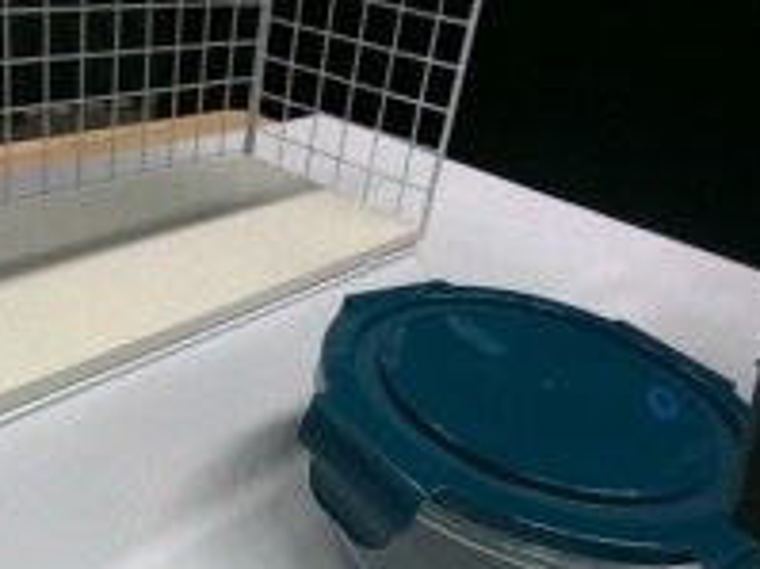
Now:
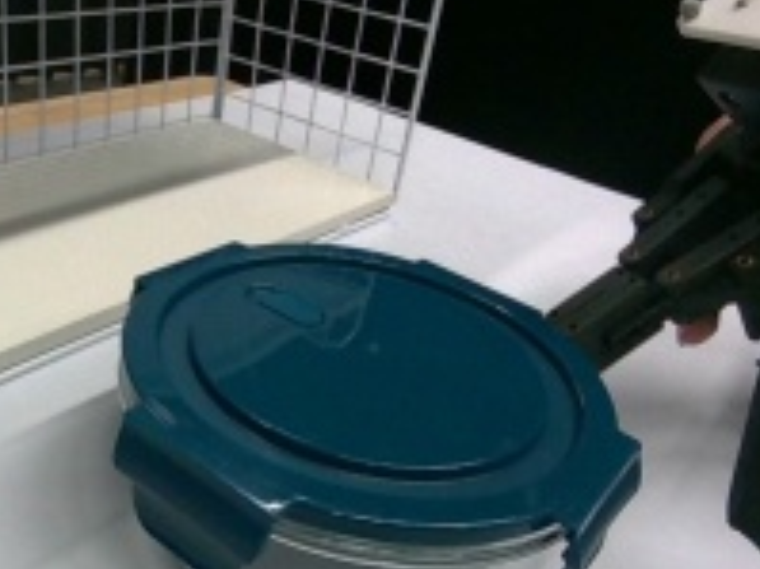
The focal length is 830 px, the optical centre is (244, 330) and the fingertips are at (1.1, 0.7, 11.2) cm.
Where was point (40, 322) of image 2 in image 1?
[75, 352]
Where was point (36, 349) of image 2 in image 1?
[71, 377]
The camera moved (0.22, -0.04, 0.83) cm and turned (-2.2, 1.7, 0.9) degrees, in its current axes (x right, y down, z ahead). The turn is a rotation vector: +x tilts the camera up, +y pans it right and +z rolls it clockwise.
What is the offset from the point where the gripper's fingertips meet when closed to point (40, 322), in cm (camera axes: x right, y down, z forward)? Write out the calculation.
Match in image 1: (75, 352)
Lens distortion: small
With the camera's turn undone = (75, 352) rotated by (2.2, -1.7, -0.9) degrees = (49, 323)
Parallax in x = 49 - 40 = 9 px, too small to triangulate
Estimated depth: about 33.6 cm
Right of the camera = (x - centre x) * depth / focal length = (40 - 244) * 33.6 / 830 = -8.3 cm
Down from the camera = (y - centre y) * depth / focal length = (322 - 330) * 33.6 / 830 = -0.3 cm
From the fingertips = (right, down, depth) - fingertips = (-8.3, -0.3, 33.6) - (1.1, 0.7, 11.2) = (-9.4, -1.0, 22.4) cm
Between the fingers? no
